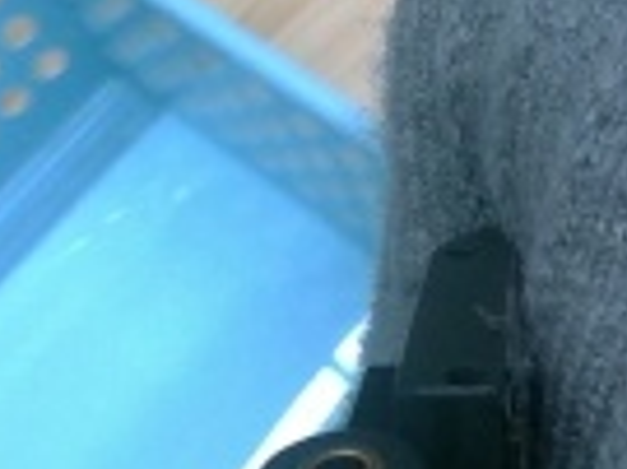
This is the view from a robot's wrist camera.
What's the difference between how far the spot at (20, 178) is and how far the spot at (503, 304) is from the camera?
24.4 cm
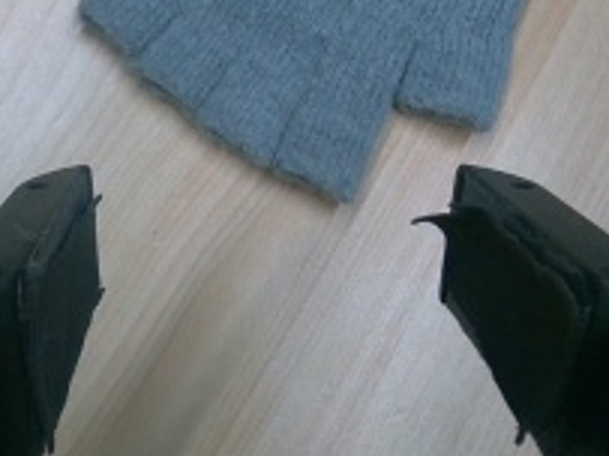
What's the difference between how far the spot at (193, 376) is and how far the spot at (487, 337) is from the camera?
6.5 cm
